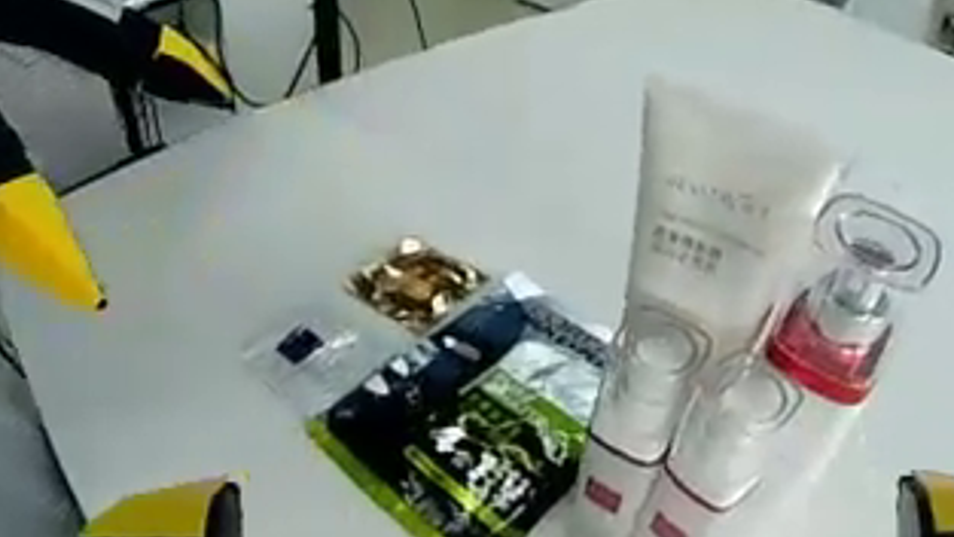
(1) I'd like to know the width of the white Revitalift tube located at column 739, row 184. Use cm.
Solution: About 5.2 cm.
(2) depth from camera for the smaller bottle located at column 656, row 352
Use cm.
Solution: About 18.8 cm.
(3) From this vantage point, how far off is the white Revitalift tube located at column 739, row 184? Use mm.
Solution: About 181 mm.
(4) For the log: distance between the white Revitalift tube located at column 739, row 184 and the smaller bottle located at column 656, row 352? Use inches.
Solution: About 2.2 in.
